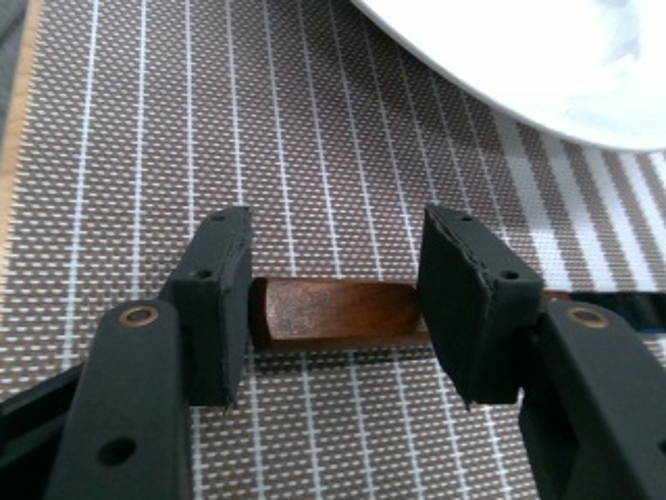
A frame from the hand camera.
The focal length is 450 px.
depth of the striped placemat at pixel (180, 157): 0.115 meters
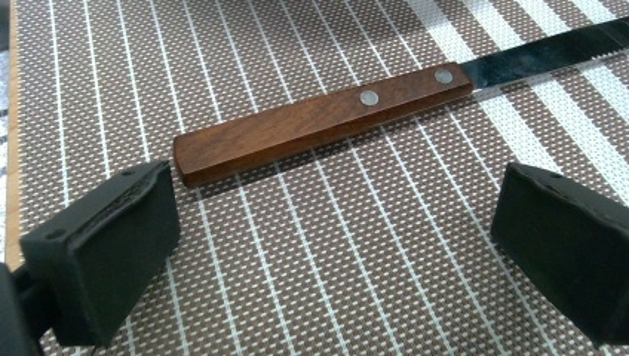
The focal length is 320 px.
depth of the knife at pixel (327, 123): 0.099 meters
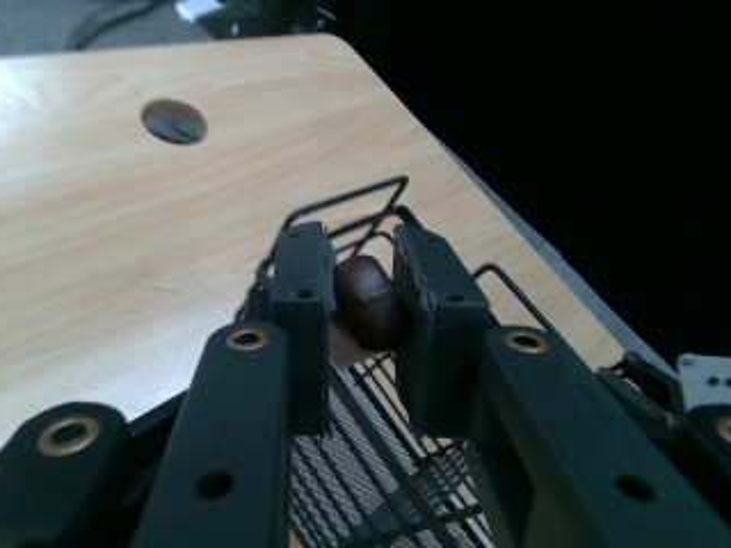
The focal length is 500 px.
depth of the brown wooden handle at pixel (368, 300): 0.100 meters
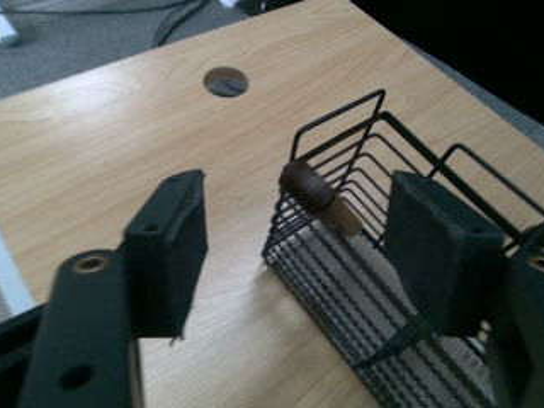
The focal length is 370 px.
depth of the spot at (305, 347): 0.267 meters
